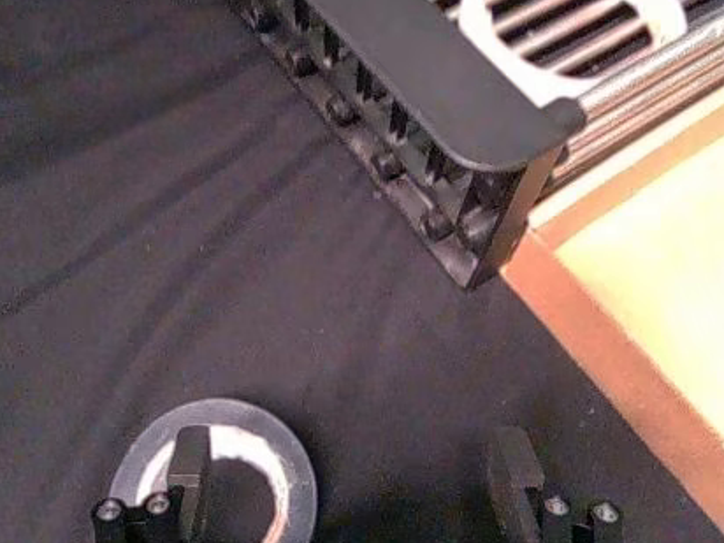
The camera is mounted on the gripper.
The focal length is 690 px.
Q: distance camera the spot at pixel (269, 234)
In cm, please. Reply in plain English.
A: I'd say 26.5 centimeters.
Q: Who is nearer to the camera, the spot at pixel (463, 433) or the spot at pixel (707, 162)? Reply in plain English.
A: The spot at pixel (463, 433), by the look of it.
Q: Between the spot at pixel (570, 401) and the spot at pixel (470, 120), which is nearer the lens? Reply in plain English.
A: Going with the spot at pixel (470, 120).
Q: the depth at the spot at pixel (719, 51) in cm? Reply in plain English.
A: The camera is 22.7 centimeters from the spot at pixel (719, 51).
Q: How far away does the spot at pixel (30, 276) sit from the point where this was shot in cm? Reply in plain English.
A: I'd say 25.3 centimeters.
